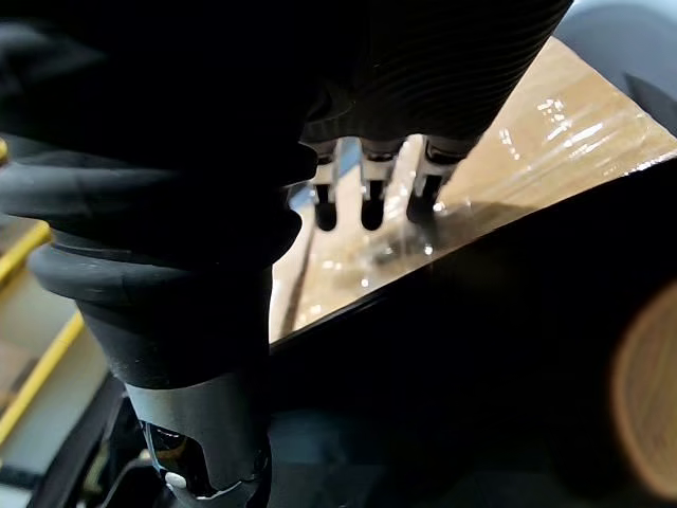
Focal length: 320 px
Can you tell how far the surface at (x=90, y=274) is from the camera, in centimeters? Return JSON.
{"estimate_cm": 6.3}
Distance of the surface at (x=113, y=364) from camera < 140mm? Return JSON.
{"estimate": true}
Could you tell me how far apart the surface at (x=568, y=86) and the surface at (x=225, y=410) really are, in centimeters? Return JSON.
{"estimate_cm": 15.8}
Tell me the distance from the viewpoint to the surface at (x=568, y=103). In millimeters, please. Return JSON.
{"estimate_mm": 117}
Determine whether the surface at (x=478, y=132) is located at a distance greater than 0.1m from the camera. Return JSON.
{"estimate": false}
